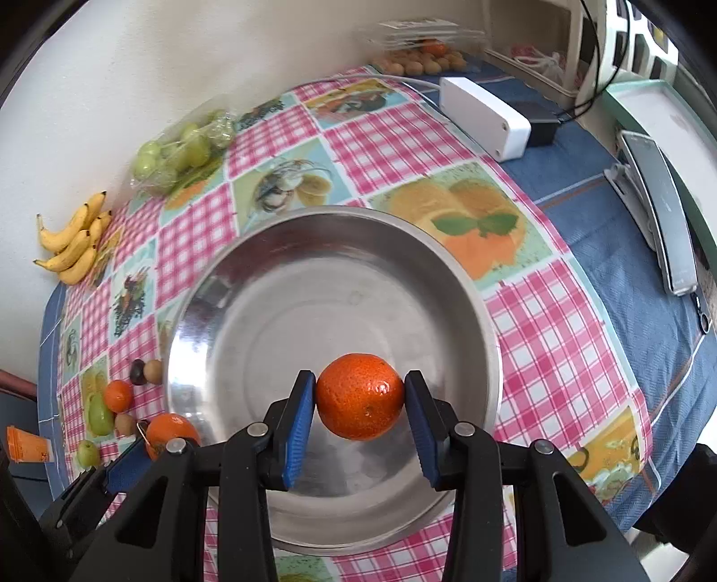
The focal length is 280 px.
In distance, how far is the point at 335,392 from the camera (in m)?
0.111

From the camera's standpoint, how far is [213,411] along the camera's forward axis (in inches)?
7.42

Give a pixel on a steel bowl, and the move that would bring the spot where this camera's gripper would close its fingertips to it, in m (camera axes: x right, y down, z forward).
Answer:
[448,276], offset (0.053, -0.055, 0.026)

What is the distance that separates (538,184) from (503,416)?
20.2 cm

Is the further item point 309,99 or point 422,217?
point 309,99

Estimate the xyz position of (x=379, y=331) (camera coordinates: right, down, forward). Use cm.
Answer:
(1.5, 1.6, 18.4)

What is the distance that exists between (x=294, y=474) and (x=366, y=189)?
0.733 feet

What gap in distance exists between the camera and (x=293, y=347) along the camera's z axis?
0.640 ft

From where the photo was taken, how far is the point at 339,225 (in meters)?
0.191

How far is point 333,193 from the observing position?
237 millimetres

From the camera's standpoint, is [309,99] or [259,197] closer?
[259,197]

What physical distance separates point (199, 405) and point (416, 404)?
7.03 inches

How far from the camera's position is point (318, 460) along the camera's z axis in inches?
6.44

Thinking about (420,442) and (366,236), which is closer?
(420,442)

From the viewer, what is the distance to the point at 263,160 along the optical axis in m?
0.279

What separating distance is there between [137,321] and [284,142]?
10.91 inches

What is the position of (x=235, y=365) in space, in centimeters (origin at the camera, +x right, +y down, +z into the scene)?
(-9.7, 4.6, 20.0)

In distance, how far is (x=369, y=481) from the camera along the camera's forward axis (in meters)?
0.151
